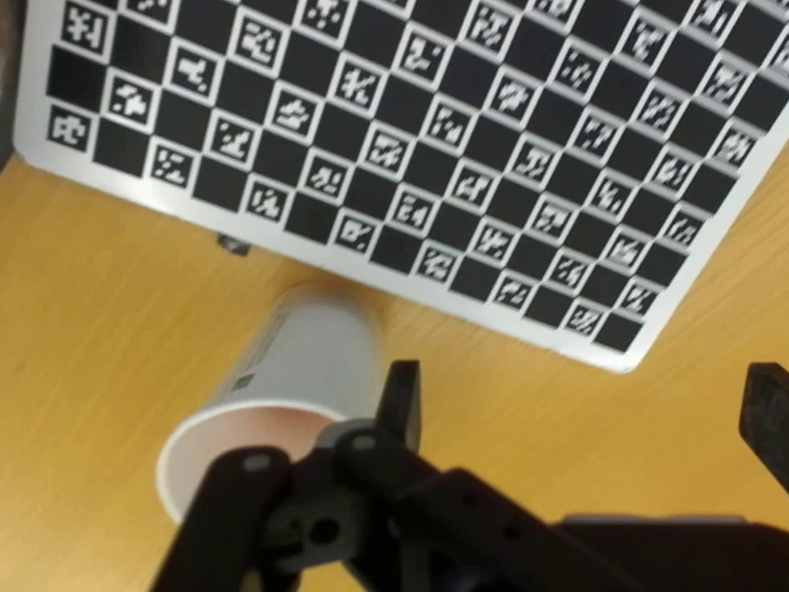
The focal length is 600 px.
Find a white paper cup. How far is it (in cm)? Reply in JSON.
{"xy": [301, 385], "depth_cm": 21.6}
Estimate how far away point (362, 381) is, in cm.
24.3
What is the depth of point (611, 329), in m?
0.305
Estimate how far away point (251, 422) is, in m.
0.279
